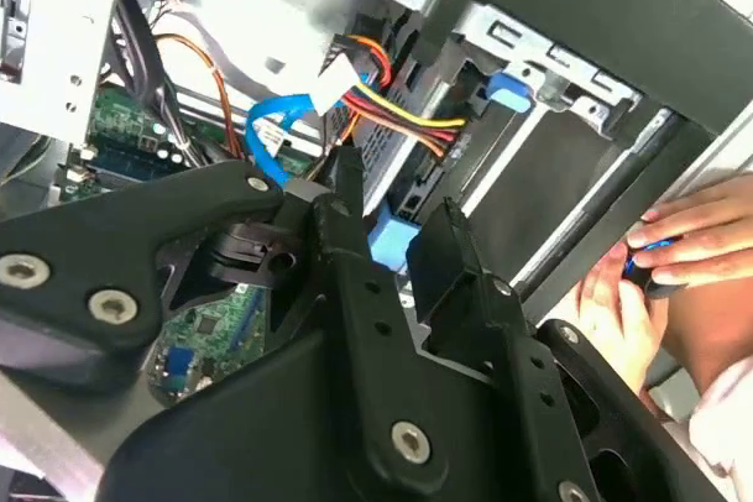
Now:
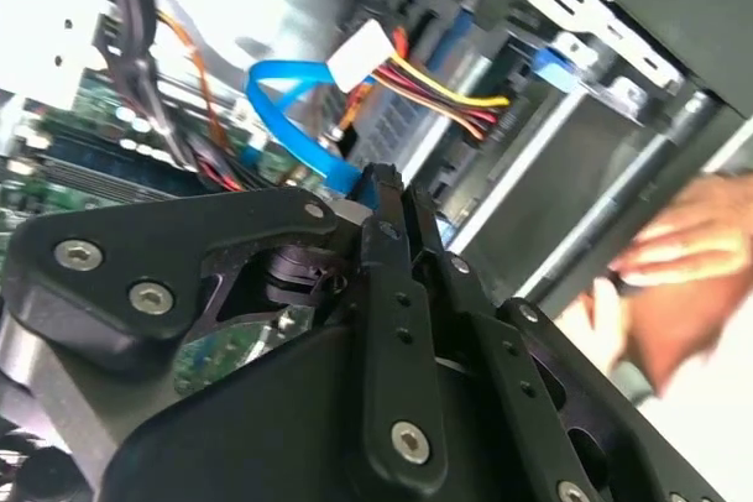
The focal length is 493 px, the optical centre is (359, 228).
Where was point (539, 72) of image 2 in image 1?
[493, 95]
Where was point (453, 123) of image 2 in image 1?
[418, 143]
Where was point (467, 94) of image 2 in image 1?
[430, 117]
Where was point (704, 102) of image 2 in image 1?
[668, 117]
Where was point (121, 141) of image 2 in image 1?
[158, 151]
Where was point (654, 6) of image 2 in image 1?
[592, 36]
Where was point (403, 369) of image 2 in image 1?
on the gripper
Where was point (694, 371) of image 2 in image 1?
[745, 376]
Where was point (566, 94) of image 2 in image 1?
[526, 113]
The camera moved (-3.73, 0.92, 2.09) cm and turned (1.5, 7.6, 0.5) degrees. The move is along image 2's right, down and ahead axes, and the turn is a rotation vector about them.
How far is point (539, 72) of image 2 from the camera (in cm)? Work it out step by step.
Same point in image 1: (493, 95)
Lens distortion: small
Without the rotation = (493, 95) rotated by (-1.5, -7.6, -0.5) degrees = (423, 111)
Disparity in x = 423 - 539 = -116 px
Pixels from centre = 423 - 359 = 64 px
Depth = (focal length * move right - pixels from centre * move ahead) / disparity = (493 * (-3.73) - 64 * 2.09) / (-116) = (-1838.89 - 133.76) / (-116) = -1972.65 / (-116) = 17.0 cm
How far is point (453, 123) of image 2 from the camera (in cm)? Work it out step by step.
Same point in image 1: (418, 143)
Lens distortion: small
Without the rotation = (418, 143) rotated by (-1.5, -7.6, -0.5) degrees = (352, 157)
Disparity in x = 352 - 453 = -101 px
Pixels from centre = 352 - 359 = -7 px
Depth = (focal length * move right - pixels from centre * move ahead) / disparity = (493 * (-3.73) - (-7) * 2.09) / (-101) = (-1838.89 - (-14.63)) / (-101) = -1824.26 / (-101) = 18.1 cm
